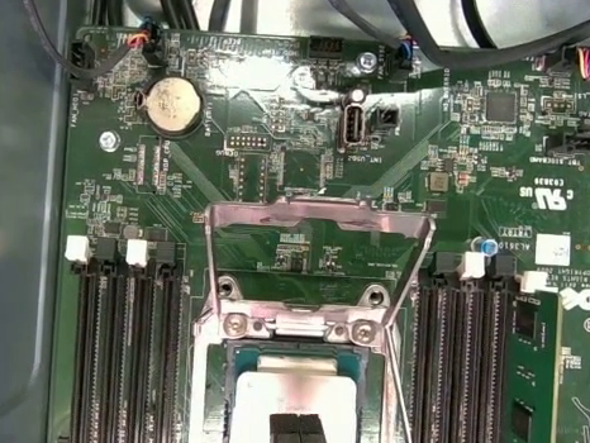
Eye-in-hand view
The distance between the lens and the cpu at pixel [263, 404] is 176 mm.
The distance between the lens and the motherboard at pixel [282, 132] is 189 mm.
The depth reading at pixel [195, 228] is 185 mm.
